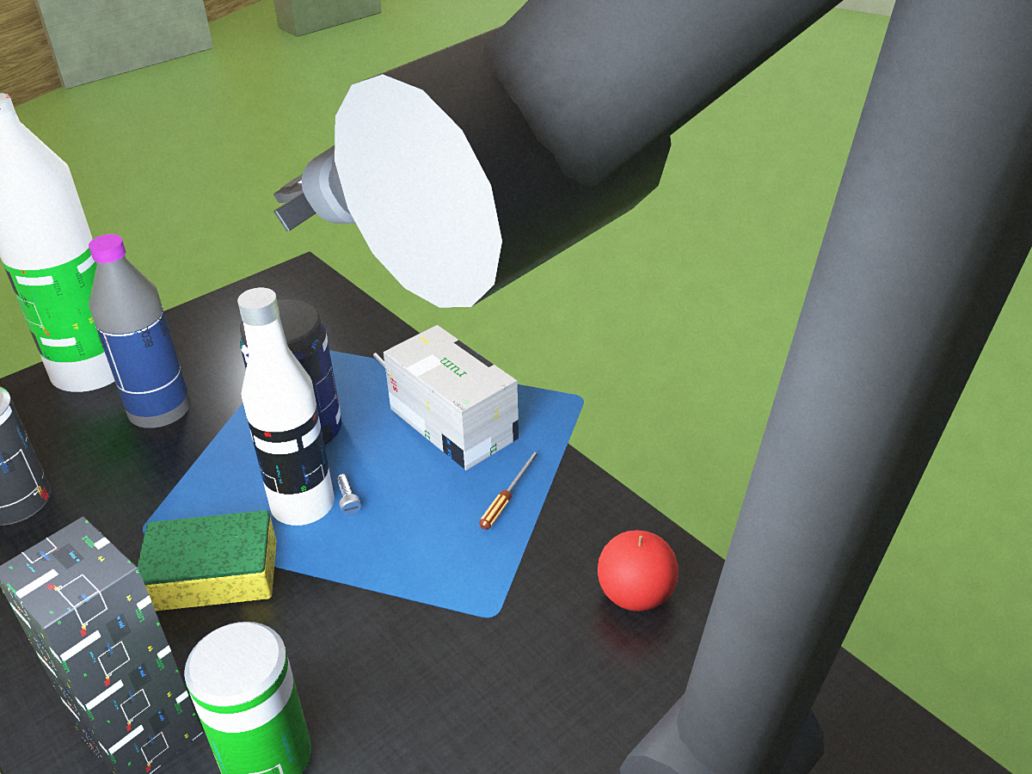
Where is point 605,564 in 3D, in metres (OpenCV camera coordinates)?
(0.073, 0.145, 0.814)

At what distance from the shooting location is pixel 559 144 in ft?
1.12

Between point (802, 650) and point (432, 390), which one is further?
point (432, 390)

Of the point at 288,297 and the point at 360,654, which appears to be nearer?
the point at 360,654

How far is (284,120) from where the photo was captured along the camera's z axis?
124.00 inches

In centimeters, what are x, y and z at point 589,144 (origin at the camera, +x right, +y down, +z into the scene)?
(2.5, -8.2, 33.8)

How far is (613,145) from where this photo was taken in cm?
34.0

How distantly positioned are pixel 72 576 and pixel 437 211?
417 mm

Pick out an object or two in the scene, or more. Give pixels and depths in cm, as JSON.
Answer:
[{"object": "bottle", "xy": [283, 417], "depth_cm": 83.7}, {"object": "screwdriver", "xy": [502, 499], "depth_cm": 92.2}]

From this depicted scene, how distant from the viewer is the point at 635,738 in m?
0.74

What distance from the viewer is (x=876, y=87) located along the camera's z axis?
32.5 cm

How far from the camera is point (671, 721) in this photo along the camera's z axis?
618mm

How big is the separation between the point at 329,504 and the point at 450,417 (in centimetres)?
13.8

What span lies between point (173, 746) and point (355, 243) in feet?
6.35

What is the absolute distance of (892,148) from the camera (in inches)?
12.58

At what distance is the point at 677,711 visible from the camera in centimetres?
62.5

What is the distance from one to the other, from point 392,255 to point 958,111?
0.20 m

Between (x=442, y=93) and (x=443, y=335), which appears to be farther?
(x=443, y=335)
